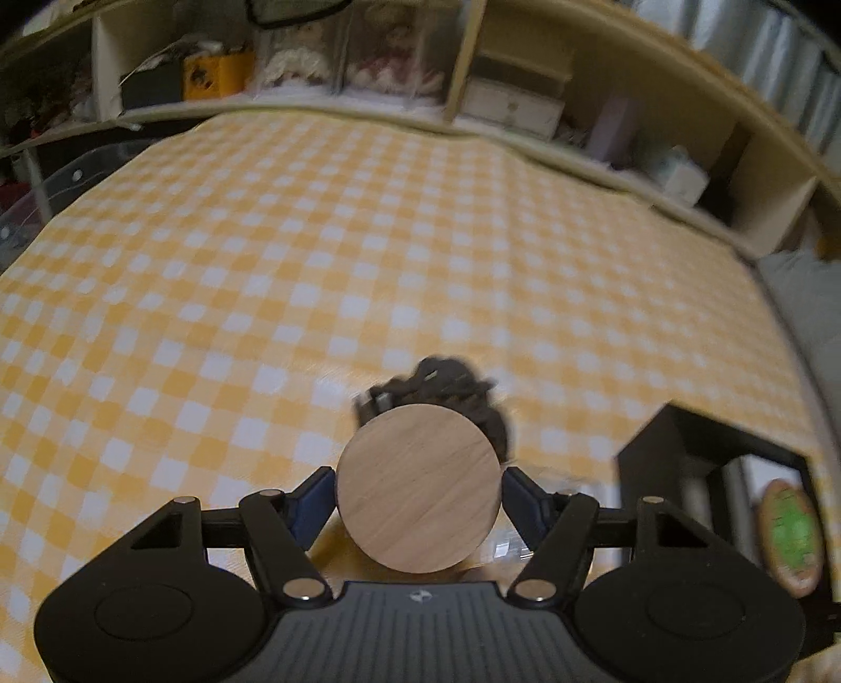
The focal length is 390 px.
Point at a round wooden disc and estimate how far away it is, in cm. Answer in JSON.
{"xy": [419, 475], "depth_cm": 13.1}
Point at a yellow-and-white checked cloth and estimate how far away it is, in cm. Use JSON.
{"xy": [194, 326], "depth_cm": 24.0}
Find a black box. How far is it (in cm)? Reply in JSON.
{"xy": [705, 446], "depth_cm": 23.0}
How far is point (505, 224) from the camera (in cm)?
38.3
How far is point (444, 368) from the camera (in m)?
0.214
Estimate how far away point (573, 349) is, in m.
0.309
